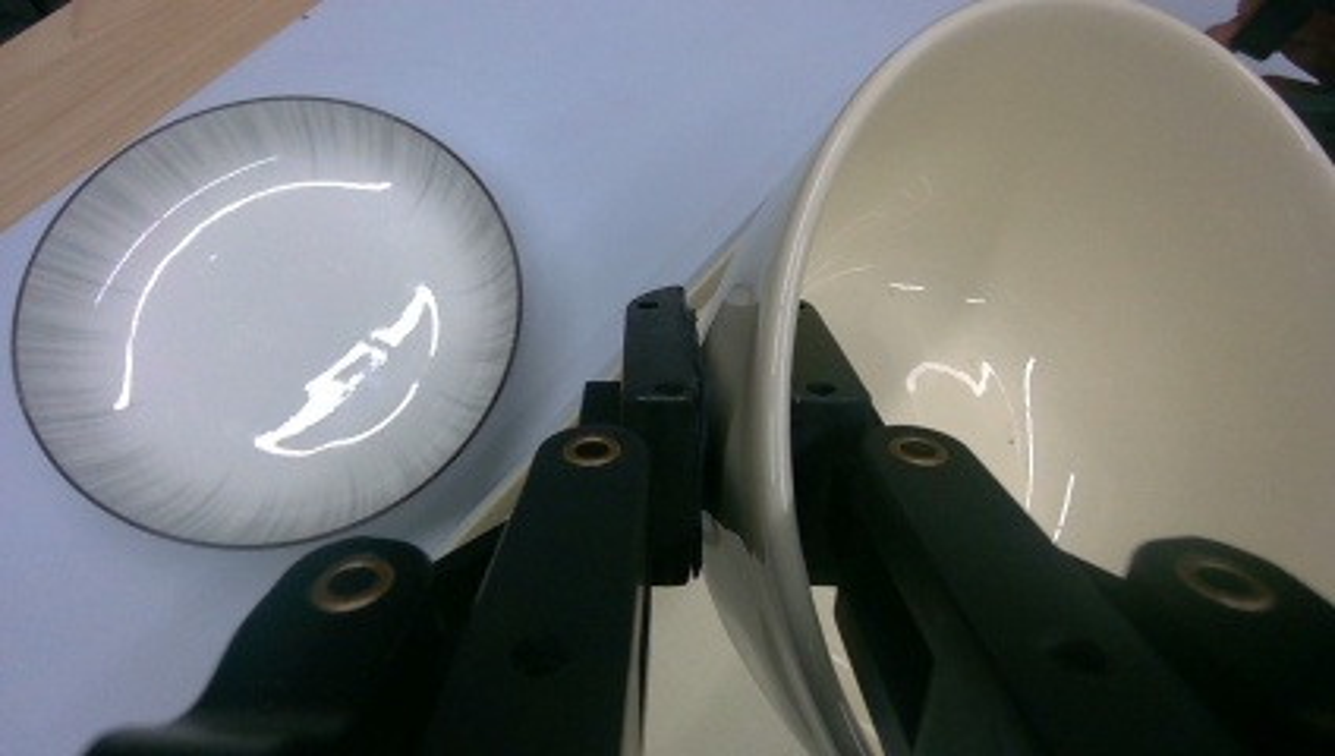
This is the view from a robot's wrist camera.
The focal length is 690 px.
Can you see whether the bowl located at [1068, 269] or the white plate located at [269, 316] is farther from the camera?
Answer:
the white plate
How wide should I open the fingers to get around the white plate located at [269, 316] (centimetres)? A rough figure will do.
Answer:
approx. 18 centimetres
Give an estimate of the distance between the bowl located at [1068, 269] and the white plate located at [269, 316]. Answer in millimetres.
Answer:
approx. 285 millimetres
